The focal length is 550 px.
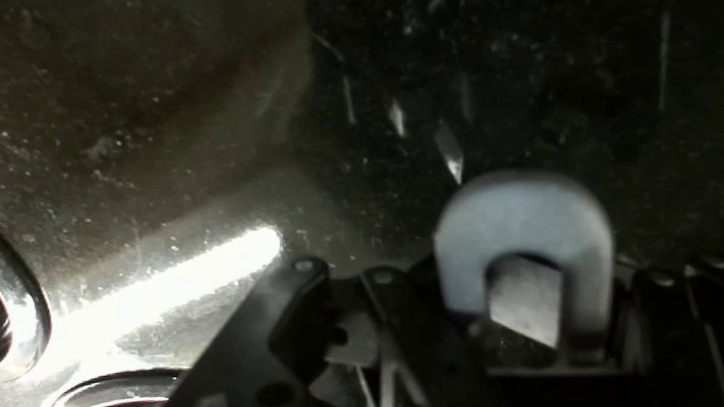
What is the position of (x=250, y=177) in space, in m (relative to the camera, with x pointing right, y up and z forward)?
(-0.036, 0.008, 0.181)

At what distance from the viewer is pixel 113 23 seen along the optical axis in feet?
0.498

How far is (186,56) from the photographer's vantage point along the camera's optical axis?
0.155m

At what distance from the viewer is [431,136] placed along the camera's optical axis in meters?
0.160

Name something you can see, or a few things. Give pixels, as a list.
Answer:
- saucepan handle [521,213]

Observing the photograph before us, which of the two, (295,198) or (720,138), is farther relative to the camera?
(295,198)

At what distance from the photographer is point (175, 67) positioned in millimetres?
158

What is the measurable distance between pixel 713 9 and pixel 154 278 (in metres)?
0.205

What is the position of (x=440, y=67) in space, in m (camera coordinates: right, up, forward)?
(0.021, 0.036, 0.146)

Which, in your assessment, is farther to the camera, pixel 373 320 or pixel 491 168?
pixel 491 168

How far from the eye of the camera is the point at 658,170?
0.157m

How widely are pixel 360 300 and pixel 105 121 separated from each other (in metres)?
0.108

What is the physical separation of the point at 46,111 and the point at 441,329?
14.4cm

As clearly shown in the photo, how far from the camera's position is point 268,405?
0.290 ft

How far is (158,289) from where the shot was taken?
227 mm

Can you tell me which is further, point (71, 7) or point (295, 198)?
point (295, 198)

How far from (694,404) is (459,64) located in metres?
0.097

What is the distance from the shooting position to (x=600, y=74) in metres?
0.141
